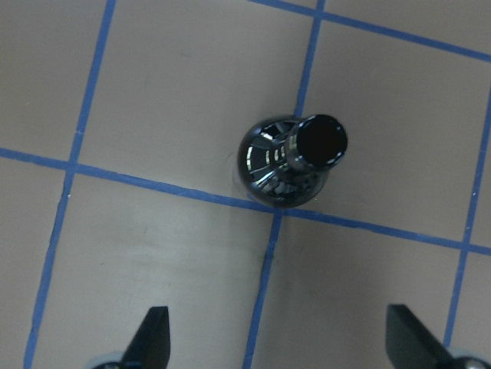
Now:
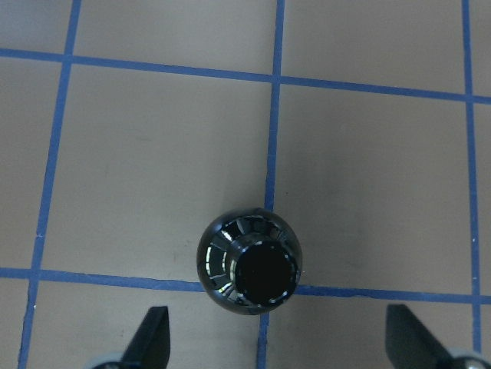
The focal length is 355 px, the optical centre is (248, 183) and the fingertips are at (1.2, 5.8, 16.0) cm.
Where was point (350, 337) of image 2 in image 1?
[348, 262]
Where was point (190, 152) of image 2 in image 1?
[228, 73]
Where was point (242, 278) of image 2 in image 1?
[300, 146]
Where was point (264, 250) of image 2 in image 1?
[320, 124]
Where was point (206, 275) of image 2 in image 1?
[246, 170]
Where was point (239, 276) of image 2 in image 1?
[300, 143]
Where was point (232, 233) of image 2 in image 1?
[272, 133]
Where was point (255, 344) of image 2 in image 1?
[262, 256]
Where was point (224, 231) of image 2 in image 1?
[264, 132]
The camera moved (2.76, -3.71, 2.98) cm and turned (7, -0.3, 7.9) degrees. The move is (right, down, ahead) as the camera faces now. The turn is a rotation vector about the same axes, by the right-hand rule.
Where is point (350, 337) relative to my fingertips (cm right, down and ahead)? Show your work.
Match in image 1: (348, 262)
Lens distortion: small
Corrected for the turn = (348, 262) rotated by (-7, 0.3, -7.9) degrees = (367, 294)
Shift in y = 294 − 337 = -43 px
Pixels from centre = 294 − 183 = 111 px
Depth = (focal length × move down − pixels from centre × move ahead) ÷ shift = (355 × (-3.71) − 111 × 2.98) ÷ (-43) = (-1317.05 − 330.78) ÷ (-43) = -1647.83 ÷ (-43) = 38.3 cm
Right of the camera = (x − centre x) × depth ÷ focal length = (350 − 248) × 38.3 ÷ 355 = 11.0 cm
Down from the camera = (y − centre y) × depth ÷ focal length = (337 − 183) × 38.3 ÷ 355 = 16.6 cm
Offset = (right, down, depth) − fingertips = (11.0, 16.6, 38.3) − (1.2, 5.8, 16.0) = (9.8, 10.8, 22.3) cm
Between the fingers? no
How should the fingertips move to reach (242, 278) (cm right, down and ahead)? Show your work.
Match in image 1: (300, 146)
Lens distortion: small
Corrected for the turn = (300, 146) rotated by (-7, 0.3, -7.9) degrees = (299, 182)
Shift in y = 182 − 278 = -96 px
Pixels from centre = 182 − 183 = -1 px
Depth = (focal length × move down − pixels from centre × move ahead) ÷ shift = (355 × (-3.71) − (-1) × 2.98) ÷ (-96) = (-1317.05 − (-2.98)) ÷ (-96) = -1314.07 ÷ (-96) = 13.7 cm
Right of the camera = (x − centre x) × depth ÷ focal length = (242 − 248) × 13.7 ÷ 355 = -0.2 cm
Down from the camera = (y − centre y) × depth ÷ focal length = (278 − 183) × 13.7 ÷ 355 = 3.7 cm
Offset = (right, down, depth) − fingertips = (-0.2, 3.7, 13.7) − (1.2, 5.8, 16.0) = (-1.4, -2.1, -2.3) cm
Between the fingers? no
